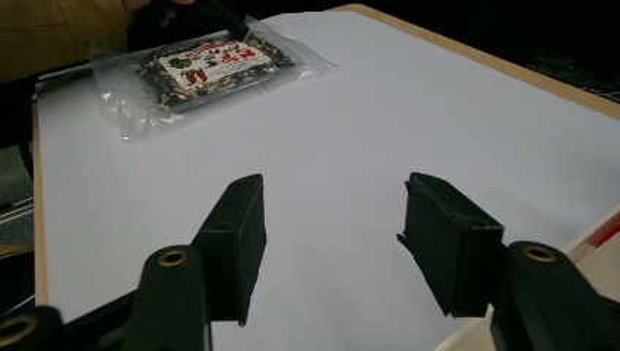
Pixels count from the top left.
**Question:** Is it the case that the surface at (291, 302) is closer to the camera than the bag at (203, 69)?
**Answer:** Yep.

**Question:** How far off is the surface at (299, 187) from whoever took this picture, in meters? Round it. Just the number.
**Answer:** 0.27

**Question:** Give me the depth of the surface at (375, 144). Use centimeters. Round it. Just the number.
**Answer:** 31

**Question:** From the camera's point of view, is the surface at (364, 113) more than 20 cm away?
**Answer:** Yep.

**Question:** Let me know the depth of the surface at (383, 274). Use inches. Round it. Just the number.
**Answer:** 8

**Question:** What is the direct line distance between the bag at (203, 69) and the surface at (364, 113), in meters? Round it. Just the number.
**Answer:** 0.21

